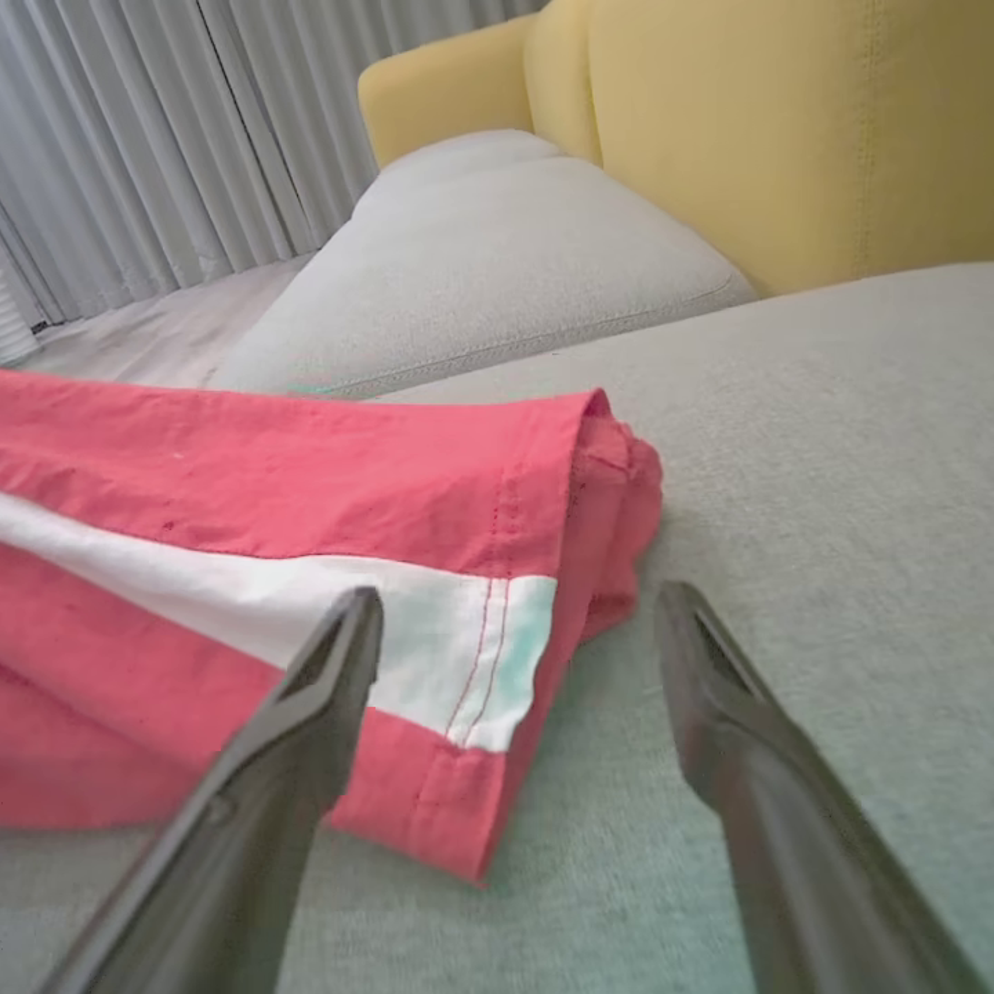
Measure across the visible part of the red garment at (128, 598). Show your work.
Physical span ≈ 13.6 cm
Edges: (112, 822), (144, 388)
Span in the image = √((144 − 112)² + (822 − 388)²) = 435 px
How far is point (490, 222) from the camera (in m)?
0.864
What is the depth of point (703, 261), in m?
0.631
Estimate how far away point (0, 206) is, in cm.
326.0
